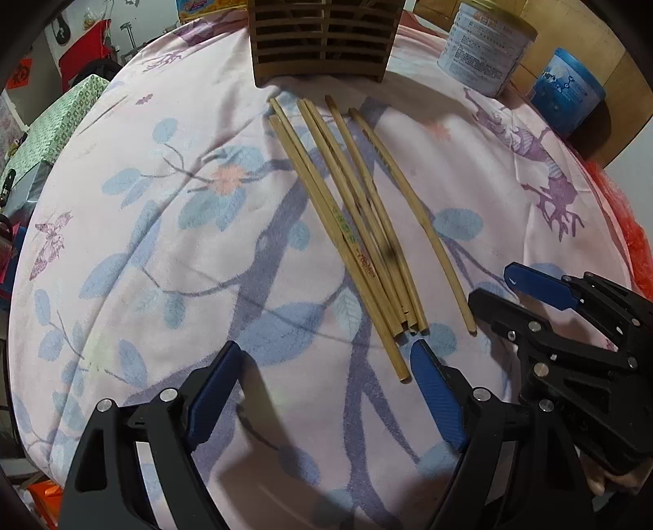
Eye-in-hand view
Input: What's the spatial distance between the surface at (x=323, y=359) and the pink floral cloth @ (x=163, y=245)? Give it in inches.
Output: 4.6 inches
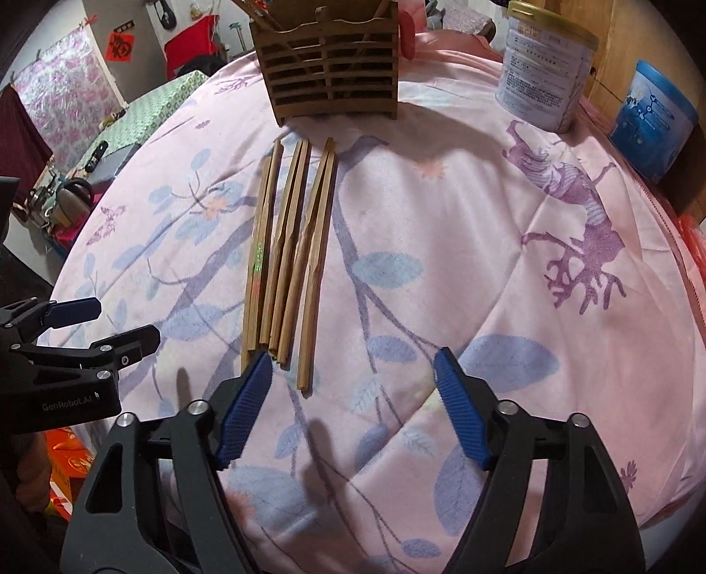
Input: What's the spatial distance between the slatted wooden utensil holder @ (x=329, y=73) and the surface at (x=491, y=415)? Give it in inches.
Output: 11.8 inches
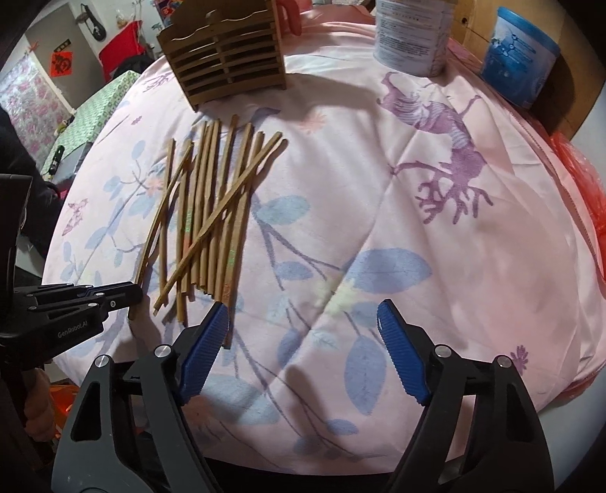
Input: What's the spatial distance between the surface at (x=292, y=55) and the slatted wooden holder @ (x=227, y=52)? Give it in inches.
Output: 6.4 inches
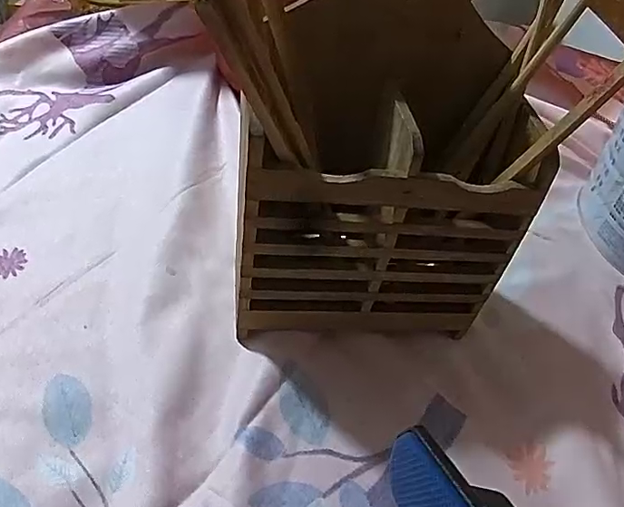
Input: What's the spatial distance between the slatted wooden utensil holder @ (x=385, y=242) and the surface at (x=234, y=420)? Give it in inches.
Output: 4.6 inches
